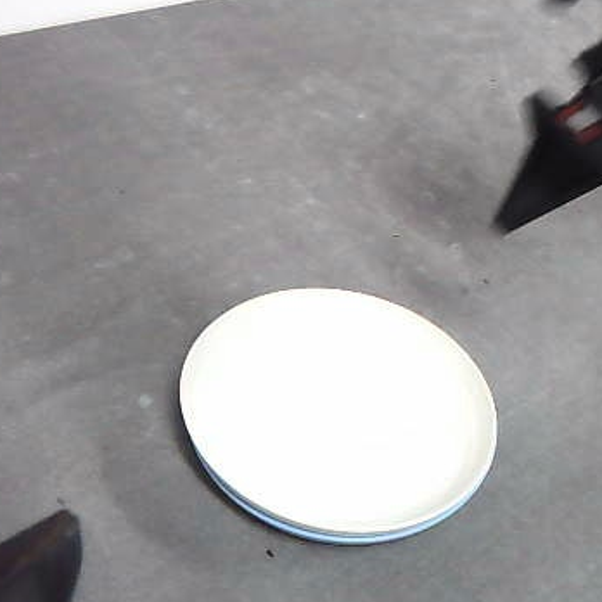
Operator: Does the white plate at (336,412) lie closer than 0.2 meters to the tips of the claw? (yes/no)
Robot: No.
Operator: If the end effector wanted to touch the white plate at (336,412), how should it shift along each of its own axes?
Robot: 0.026 meters left, 0.155 meters down and 0.363 meters forward.
